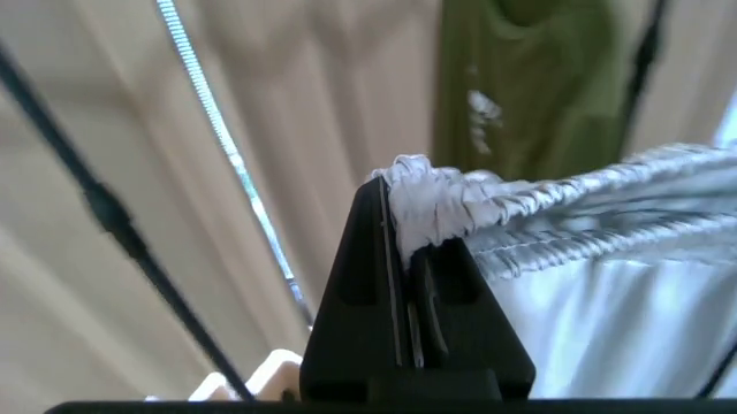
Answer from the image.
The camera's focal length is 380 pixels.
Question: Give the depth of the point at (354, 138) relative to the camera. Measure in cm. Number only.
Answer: 64.0

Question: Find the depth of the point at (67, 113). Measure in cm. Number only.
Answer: 48.4

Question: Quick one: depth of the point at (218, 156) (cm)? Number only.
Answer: 57.5

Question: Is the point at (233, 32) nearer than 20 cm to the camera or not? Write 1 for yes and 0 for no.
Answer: 0

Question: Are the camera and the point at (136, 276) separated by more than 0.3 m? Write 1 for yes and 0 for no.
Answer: 1

